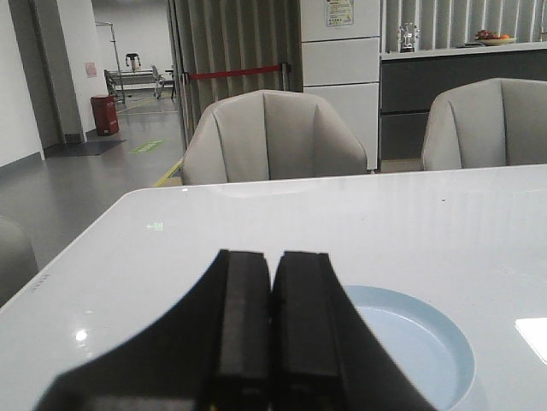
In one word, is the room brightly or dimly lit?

Brightly

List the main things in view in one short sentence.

There is a white table, a pale blue dish, padded chairs, a grey curtain, cabinets, a red bin-like object and a black gripper.

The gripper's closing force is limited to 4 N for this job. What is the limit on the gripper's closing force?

4 N

Calculate the distance from the plate at x=427, y=347 to the spot at x=528, y=265. Answer in cm.

About 21.4 cm.

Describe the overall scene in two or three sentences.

A black gripper reaches over a white table in an indoor room, with a pale blue round dish beside it. Padded beige-grey chairs stand on the far side of the table. Behind them are white and dark cabinets, a grey curtain, and an open way through to another area.

Which is the more faraway one, the plate at x=427, y=347 or the spot at x=528, y=265?

The more distant is the spot at x=528, y=265.

